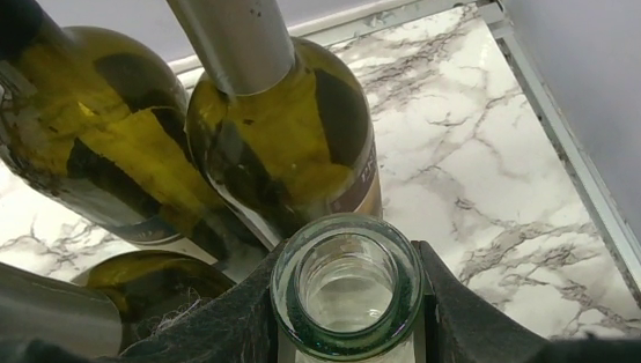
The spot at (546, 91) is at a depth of 41.4cm.
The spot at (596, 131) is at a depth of 38.4cm.
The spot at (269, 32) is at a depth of 14.4cm.
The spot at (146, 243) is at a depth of 26.0cm.
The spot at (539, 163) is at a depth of 37.2cm.
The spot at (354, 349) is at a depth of 10.6cm.
